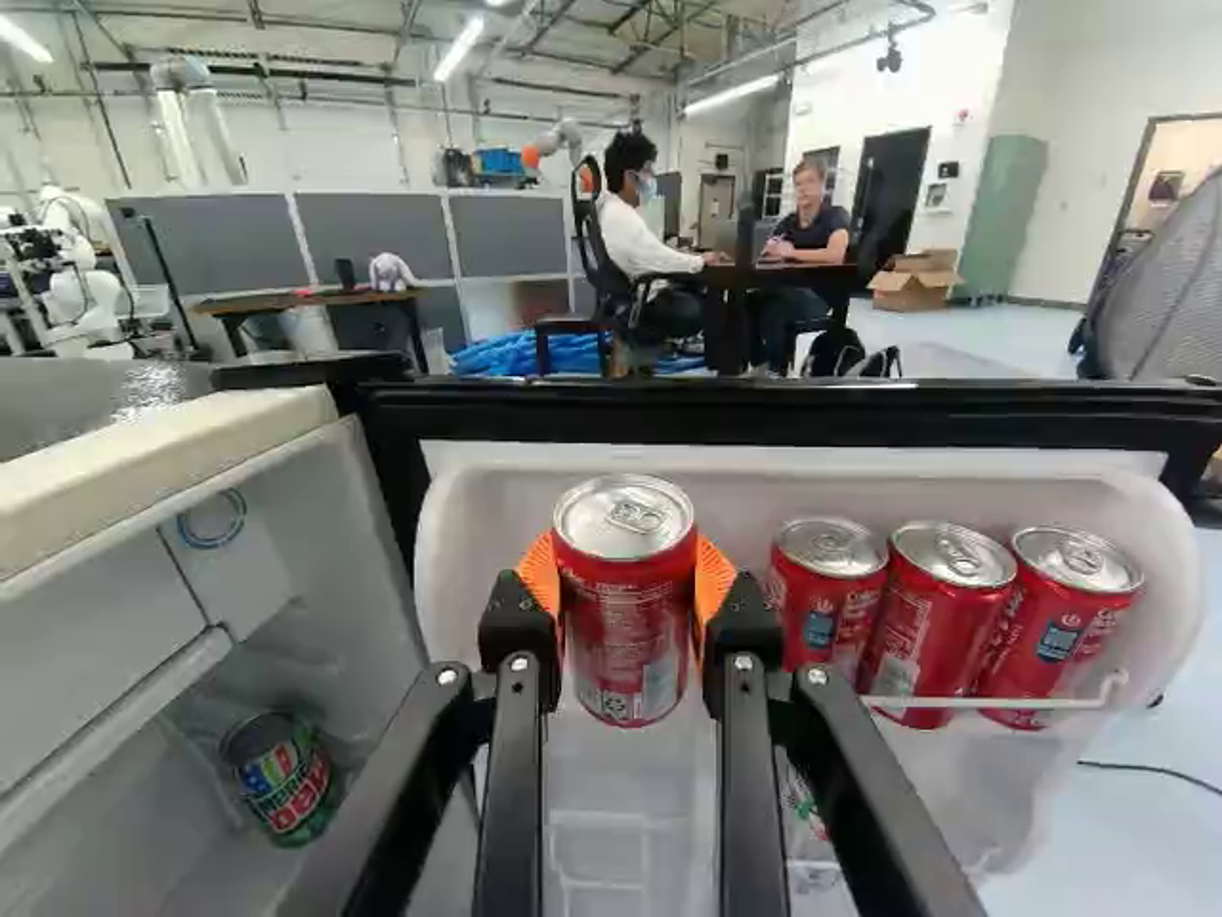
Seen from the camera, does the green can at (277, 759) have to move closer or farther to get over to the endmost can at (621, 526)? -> Closer
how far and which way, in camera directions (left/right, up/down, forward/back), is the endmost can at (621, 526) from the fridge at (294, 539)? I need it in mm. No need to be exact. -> Right by 223 mm / up by 24 mm / back by 138 mm
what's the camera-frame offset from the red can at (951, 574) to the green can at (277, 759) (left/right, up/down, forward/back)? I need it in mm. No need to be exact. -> Left by 430 mm / down by 176 mm / forward by 139 mm
